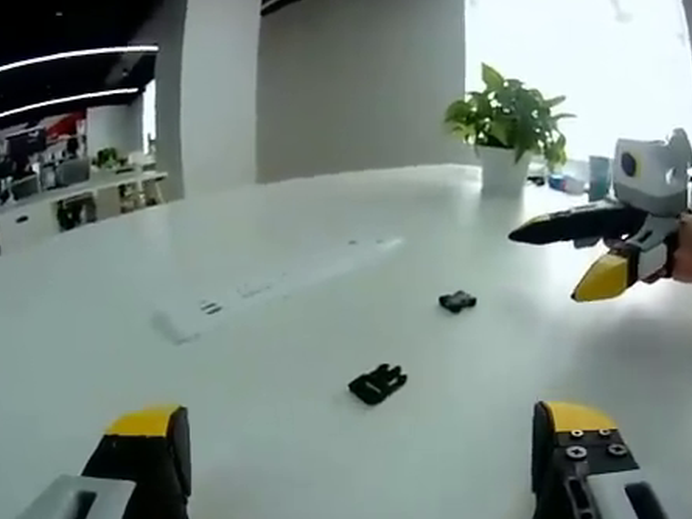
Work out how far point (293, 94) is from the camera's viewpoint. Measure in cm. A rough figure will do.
292 centimetres
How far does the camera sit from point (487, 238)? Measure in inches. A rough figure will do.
17 inches
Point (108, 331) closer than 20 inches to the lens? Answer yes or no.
yes
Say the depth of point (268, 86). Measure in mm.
3066 millimetres
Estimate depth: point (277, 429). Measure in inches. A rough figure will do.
6 inches
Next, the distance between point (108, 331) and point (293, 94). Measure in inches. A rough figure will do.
126 inches
